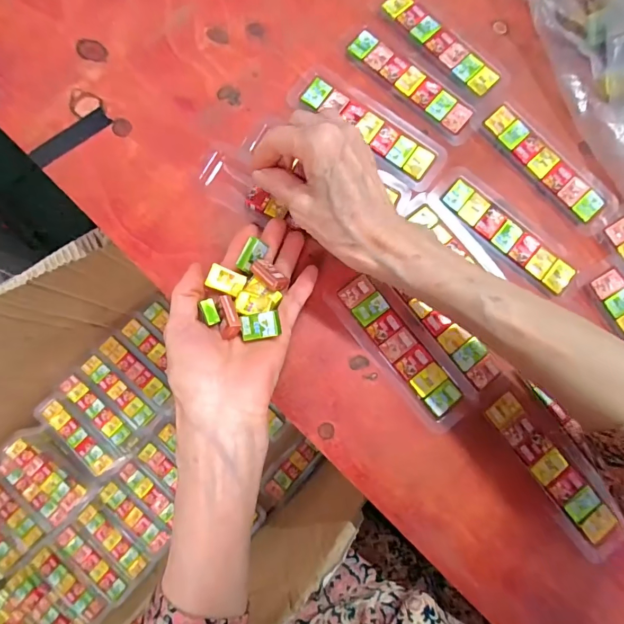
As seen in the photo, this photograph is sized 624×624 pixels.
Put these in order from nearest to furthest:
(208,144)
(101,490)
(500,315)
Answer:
(500,315) < (208,144) < (101,490)

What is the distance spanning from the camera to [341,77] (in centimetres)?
33.8

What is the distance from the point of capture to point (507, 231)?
1.053ft

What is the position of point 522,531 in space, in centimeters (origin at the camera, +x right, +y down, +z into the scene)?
(15.1, 15.8, 28.7)

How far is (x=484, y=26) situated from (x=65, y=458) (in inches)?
29.07

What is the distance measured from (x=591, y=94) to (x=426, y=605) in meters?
0.44

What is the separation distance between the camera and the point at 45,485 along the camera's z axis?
0.55m

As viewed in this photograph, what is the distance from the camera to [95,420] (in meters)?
0.56

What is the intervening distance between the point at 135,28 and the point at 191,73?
0.210ft

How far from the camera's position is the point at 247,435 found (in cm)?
23.0

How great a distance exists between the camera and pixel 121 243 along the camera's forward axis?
0.31 meters

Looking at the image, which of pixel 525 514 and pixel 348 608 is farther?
pixel 348 608

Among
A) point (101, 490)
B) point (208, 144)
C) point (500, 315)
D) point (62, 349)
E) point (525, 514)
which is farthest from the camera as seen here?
point (101, 490)

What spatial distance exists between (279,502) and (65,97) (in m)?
0.54

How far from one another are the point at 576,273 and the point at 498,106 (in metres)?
0.15

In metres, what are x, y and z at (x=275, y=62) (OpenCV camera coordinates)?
(-0.031, -0.214, 0.341)

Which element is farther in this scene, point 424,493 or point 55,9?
point 55,9

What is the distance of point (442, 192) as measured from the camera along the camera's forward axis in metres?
0.33

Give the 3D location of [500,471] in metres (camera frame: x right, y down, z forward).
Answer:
(0.138, 0.117, 0.292)

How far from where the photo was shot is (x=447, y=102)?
0.34 meters

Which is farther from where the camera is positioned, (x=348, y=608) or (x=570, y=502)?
(x=348, y=608)

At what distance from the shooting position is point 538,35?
35.4 cm

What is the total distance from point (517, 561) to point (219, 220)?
0.34 meters
